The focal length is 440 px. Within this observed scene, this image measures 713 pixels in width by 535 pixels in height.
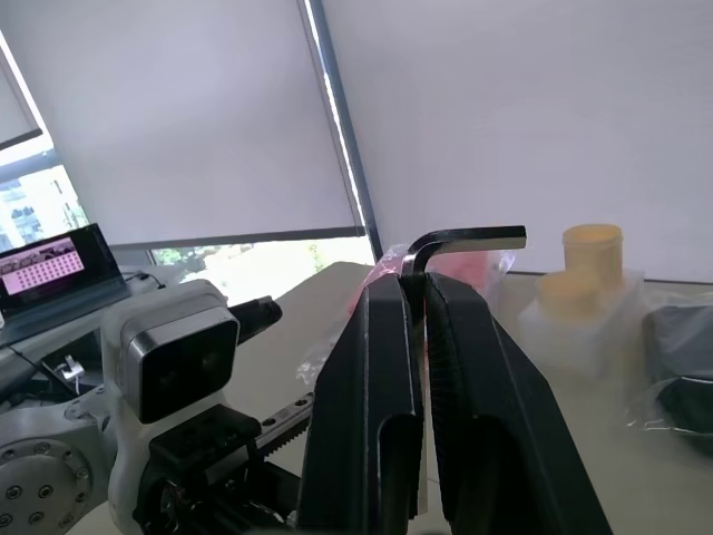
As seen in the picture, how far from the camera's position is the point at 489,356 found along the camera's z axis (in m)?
0.068

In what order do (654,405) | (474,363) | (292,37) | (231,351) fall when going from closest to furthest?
1. (474,363)
2. (231,351)
3. (654,405)
4. (292,37)

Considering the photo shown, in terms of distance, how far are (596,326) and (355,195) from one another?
684 mm

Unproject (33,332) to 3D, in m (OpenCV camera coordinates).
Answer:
(-0.795, 0.164, 1.088)

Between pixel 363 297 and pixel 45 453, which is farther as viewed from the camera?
pixel 45 453

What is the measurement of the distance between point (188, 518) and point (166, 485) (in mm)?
16

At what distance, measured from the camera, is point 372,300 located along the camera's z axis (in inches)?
3.16

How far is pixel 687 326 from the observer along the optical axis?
14.64 inches

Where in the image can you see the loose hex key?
[446, 249]

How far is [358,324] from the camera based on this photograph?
7.7 centimetres

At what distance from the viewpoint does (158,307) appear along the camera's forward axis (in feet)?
0.555

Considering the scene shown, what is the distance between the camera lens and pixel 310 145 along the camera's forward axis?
41.52 inches

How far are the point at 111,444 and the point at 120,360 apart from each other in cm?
7.9

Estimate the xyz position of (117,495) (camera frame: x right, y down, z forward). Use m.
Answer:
(-0.097, 0.094, 0.180)

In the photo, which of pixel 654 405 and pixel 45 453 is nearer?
pixel 45 453

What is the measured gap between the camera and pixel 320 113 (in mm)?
990

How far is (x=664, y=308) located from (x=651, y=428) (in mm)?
121

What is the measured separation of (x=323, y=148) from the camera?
1039mm
